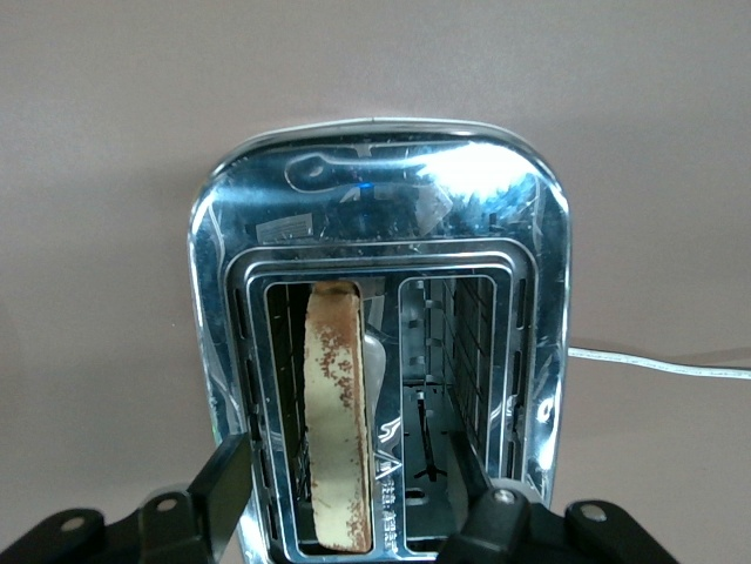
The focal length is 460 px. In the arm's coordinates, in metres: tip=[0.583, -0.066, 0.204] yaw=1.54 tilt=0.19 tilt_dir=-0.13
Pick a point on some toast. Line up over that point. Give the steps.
Toast: pixel (335, 411)
Spot straight below the gripper: (348, 449)
Error right in the image ≈ -0.004 m
Error up in the image ≈ 0.019 m
Image right, in the arm's axes = (cos(yaw), sin(yaw)) = (cos(1.54), sin(1.54)) = (0.031, 1.000)
Image up, in the arm's axes = (-sin(yaw), cos(yaw)) = (-1.000, 0.031)
Move = error right · image right + error up · image up = -0.004 · (0.031, 1.000) + 0.019 · (-1.000, 0.031) = (-0.019, -0.003) m
New position = tip + move = (0.583, -0.066) + (-0.019, -0.003) = (0.564, -0.069) m
Length of the move = √((-0.019)² + (-0.003)²) = 0.019 m
Lined up to begin with (within 0.02 m)? 0.019 < 0.02, so yes
